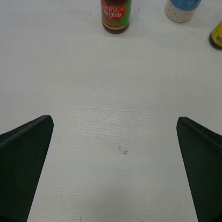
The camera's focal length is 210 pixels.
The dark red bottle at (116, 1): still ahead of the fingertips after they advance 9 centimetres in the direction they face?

yes

